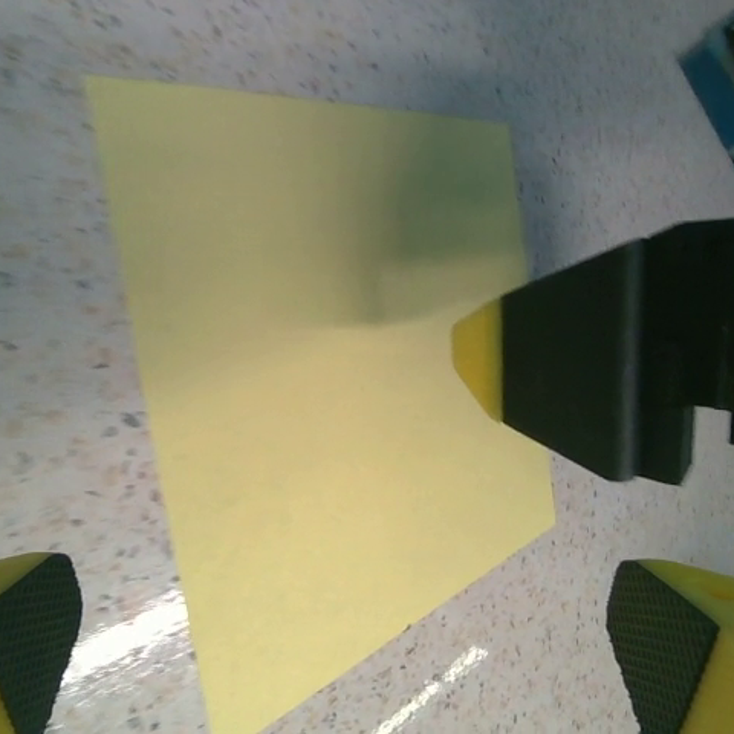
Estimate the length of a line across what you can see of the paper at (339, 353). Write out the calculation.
Real size: about 18.8 cm
Edges: (296, 101), (389, 638)
Size in the image = sqrt((389 - 296)^2 + (638 - 101)^2) = 545 px
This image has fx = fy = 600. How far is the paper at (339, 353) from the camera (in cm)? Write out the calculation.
Depth = focal length * real size / size in the image = 600 * 18.8 / 545 = 20.7 cm
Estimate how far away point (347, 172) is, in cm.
20.5
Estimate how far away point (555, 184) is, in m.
0.295
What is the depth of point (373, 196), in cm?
21.3
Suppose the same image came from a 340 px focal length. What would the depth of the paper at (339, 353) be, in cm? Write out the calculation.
Depth = focal length * real size / size in the image = 340 * 18.8 / 545 = 11.7 cm
